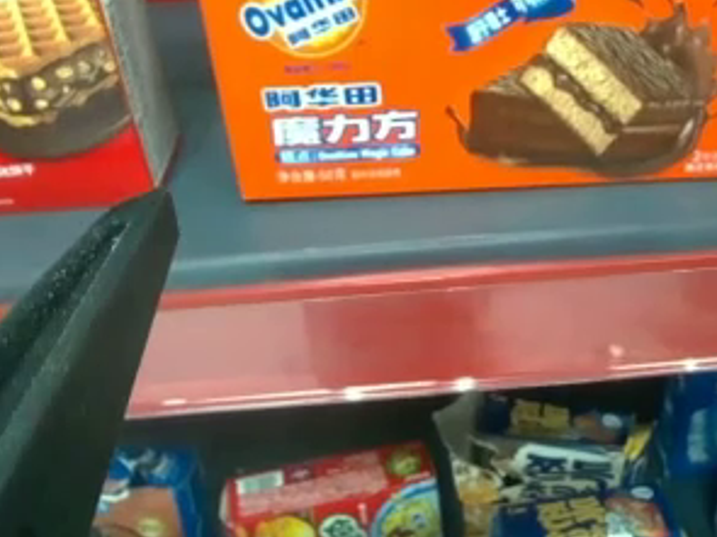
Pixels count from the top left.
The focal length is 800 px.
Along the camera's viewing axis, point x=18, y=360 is 94 mm out.
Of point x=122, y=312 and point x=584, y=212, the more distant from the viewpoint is point x=584, y=212.
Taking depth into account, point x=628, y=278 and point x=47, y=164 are 192 mm apart.
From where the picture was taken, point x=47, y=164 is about 268 mm away.
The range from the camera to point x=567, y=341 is 251 mm.
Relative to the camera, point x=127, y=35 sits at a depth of 254 mm.
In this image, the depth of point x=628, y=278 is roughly 244 mm.
